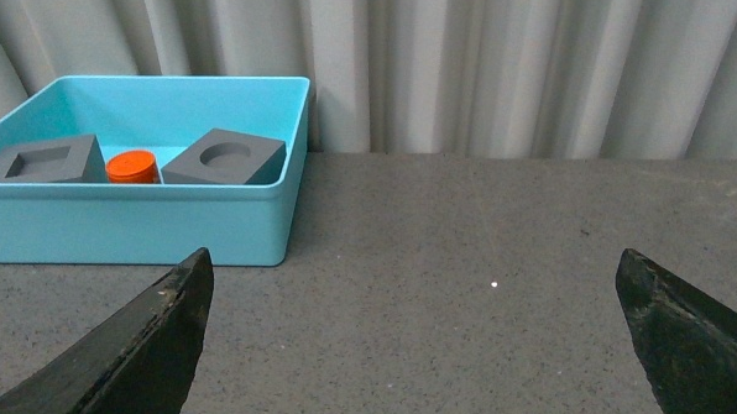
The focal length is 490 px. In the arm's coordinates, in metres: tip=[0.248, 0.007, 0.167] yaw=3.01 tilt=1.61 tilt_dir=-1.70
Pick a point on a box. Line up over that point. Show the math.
Box: at (59, 224)
Spot straight below the gripper: below the image
Offset right in the image ≈ -0.287 m
Offset up in the image ≈ 0.279 m
Image right, in the arm's axes = (cos(yaw), sin(yaw)) = (cos(3.01), sin(3.01)) = (-0.991, 0.131)
Image up, in the arm's axes = (-sin(yaw), cos(yaw)) = (-0.131, -0.991)
Move = offset right × image right + offset up × image up = -0.287 × (-0.991, 0.131) + 0.279 × (-0.131, -0.991) = (0.248, -0.314) m
Target = tip + move = (0.248, 0.007) + (0.248, -0.314) = (0.496, -0.307) m
Distance to move = √(0.248² + (-0.314)²) = 0.400 m
Already lined up (within 0.02 m)? 0.400 ≥ 0.02, so no
